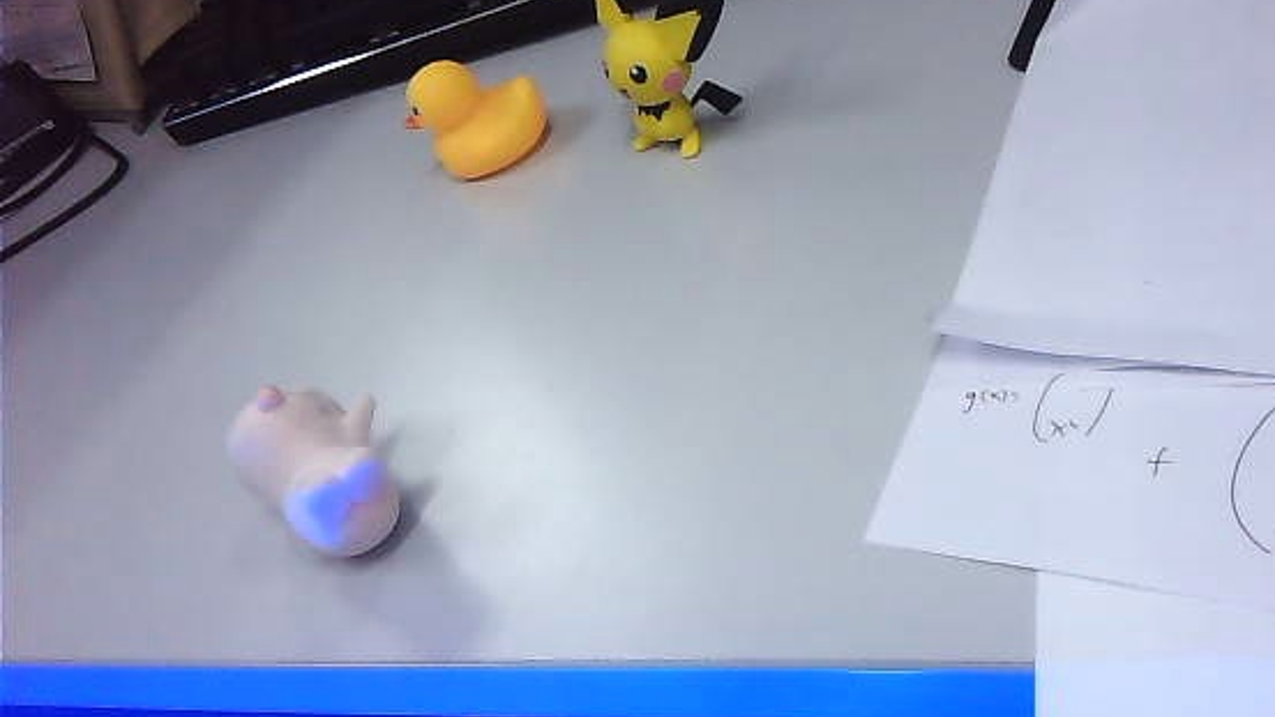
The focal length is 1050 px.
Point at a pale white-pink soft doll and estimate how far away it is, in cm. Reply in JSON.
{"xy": [305, 453], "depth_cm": 27.6}
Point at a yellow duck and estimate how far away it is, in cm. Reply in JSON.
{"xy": [489, 125], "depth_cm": 41.8}
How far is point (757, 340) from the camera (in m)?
0.306
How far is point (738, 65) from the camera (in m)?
0.433
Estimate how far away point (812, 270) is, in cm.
32.1
